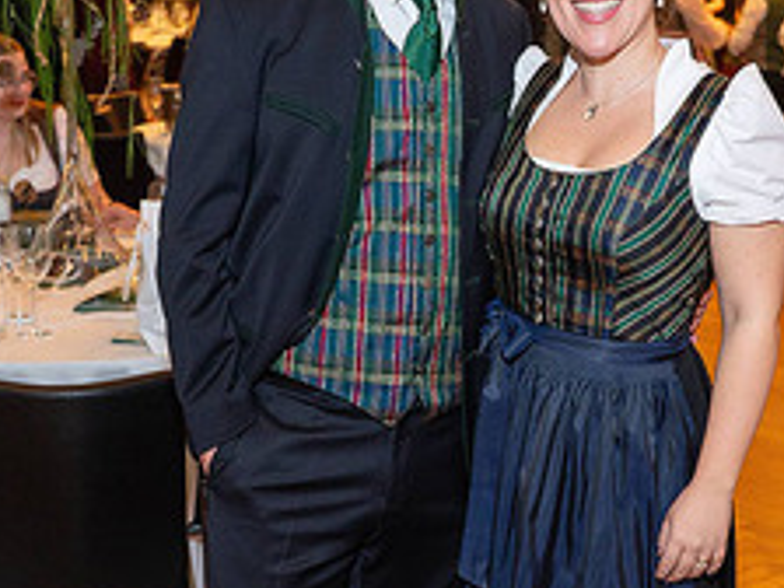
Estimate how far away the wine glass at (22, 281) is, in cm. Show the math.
Edges: (16, 225), (24, 337)
True span ≈ 24.4 cm
Apparent span = √((24 − 16)² + (337 − 225)²) = 112 px
Focal length ≈ 1480 px
Distance = focal length × true span / apparent span = 1480 × 24.4 / 112 = 322.4 cm
